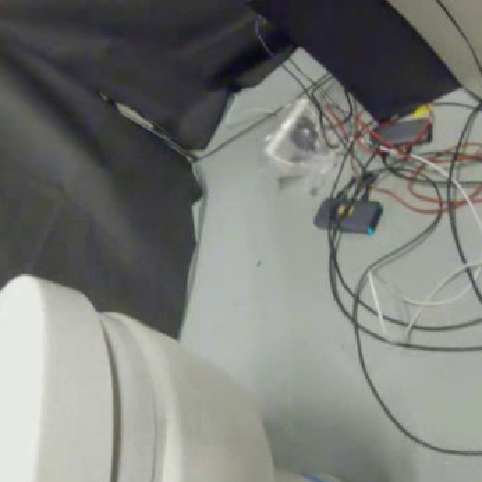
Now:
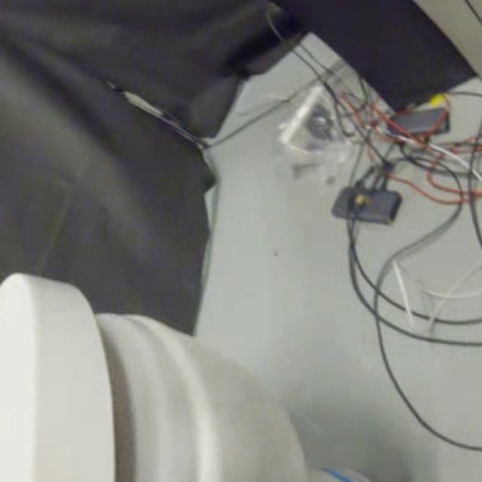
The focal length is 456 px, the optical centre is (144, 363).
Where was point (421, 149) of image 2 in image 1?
[403, 160]
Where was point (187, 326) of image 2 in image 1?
[173, 333]
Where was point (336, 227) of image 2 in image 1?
[318, 237]
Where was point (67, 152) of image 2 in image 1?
[57, 162]
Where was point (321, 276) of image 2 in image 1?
[302, 285]
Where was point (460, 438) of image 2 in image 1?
[438, 442]
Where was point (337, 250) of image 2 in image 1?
[319, 259]
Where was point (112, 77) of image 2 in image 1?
[104, 88]
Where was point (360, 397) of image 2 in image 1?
[338, 403]
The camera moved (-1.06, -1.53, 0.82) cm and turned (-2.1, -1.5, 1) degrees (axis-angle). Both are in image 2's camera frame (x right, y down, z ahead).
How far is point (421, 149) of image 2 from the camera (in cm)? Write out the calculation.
Match in image 1: (403, 160)
Lens distortion: too large to triangulate
Depth ≈ 49.1 cm
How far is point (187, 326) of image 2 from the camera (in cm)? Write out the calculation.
Match in image 1: (173, 333)
Lens distortion: too large to triangulate
Depth ≈ 94.6 cm
